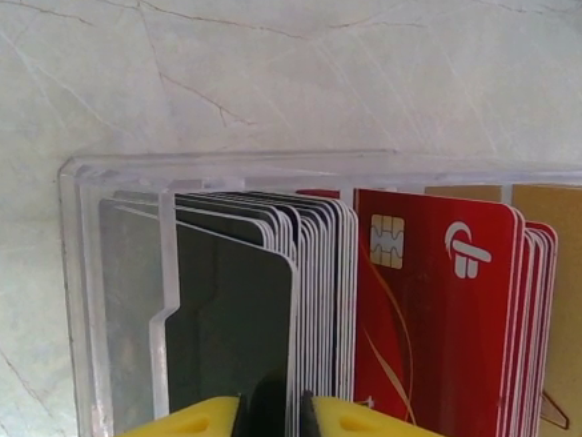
Q1. camera to the spot at pixel (283, 4) distance pls
Measure in inches.
A1. 5.6 in

Q2. What's the distance between the credit cards at (434, 304) and the dark card at (233, 319)? Measure in inches.
A2. 1.8 in

Q3. What's the length of the vector from the spot at pixel (581, 63) to the spot at pixel (28, 171)? Measure in inches.
A3. 7.1 in

